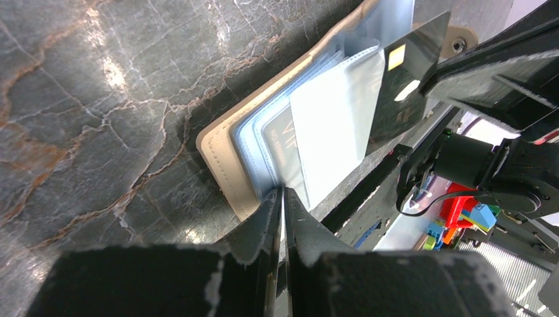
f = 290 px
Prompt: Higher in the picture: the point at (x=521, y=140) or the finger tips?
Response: the point at (x=521, y=140)

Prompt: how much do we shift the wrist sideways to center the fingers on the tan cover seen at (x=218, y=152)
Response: 2.3cm left

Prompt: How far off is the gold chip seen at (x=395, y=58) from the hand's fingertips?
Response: 8.7cm

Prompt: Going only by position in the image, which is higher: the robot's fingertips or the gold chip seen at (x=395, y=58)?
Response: the gold chip seen at (x=395, y=58)

